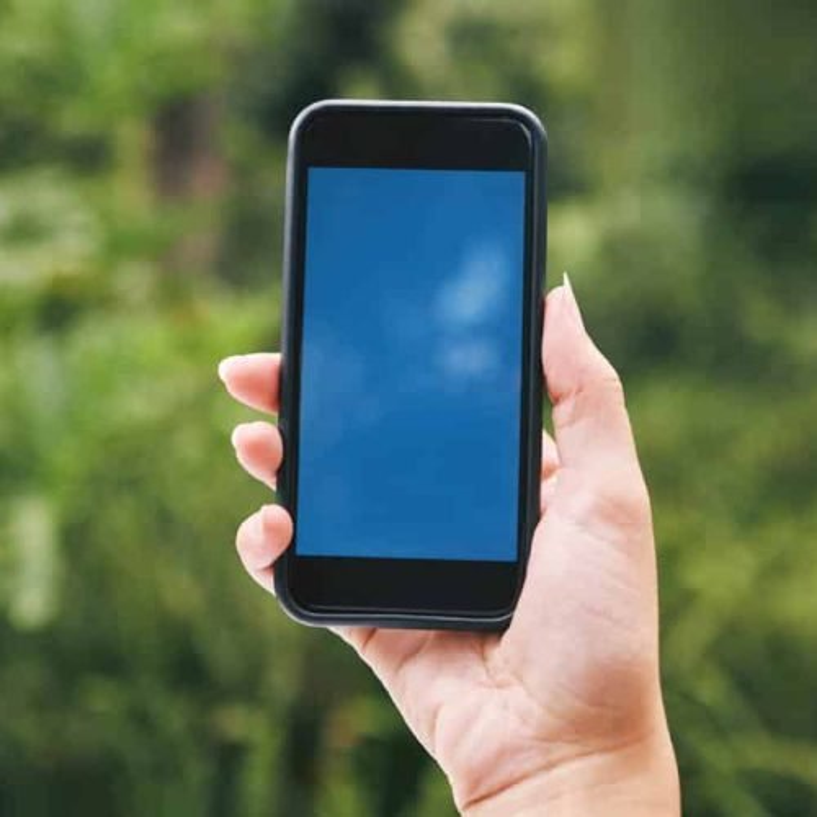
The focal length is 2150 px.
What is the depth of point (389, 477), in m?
0.585
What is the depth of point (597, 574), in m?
0.555
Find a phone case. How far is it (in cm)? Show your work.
Pixel: (535, 365)
Endpoints: (397, 625), (441, 105)
Size in pixels = √((441 - 397)² + (625 - 105)²) = 522 px
True size ≈ 14.0 cm
Depth = focal length × true size / size in pixels = 2150 × 14.0 / 522 = 57.7 cm
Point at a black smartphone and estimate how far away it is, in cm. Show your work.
Pixel: (412, 360)
Endpoints: (402, 625), (422, 105)
Size in pixels = √((422 - 402)² + (625 - 105)²) = 520 px
True size ≈ 14.1 cm
Depth = focal length × true size / size in pixels = 2150 × 14.1 / 520 = 58.3 cm
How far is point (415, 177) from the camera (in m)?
0.584
